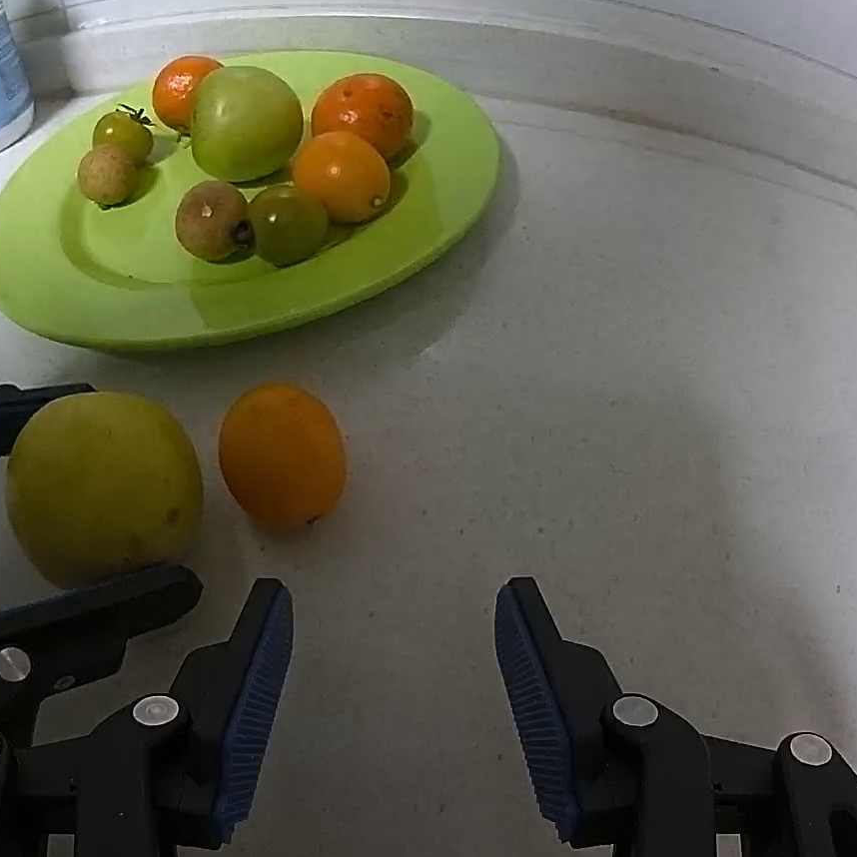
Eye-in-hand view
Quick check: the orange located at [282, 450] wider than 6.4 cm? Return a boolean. False
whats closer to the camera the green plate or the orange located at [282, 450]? orange
